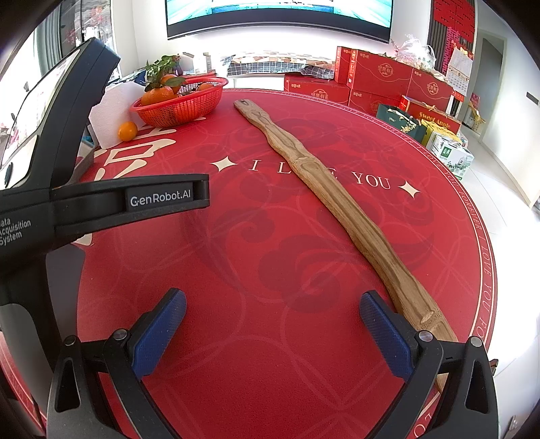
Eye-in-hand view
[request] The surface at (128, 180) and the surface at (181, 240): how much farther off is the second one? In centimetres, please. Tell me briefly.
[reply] By about 7.0 cm.
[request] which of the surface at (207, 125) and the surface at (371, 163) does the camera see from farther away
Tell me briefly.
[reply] The surface at (207, 125) is more distant.
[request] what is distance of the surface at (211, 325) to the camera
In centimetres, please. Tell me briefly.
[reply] 10.4 cm from the camera.
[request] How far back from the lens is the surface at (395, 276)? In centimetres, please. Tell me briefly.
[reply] It's roughly 11.2 cm from the lens.
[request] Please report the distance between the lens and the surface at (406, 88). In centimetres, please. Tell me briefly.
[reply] Around 91.1 cm.
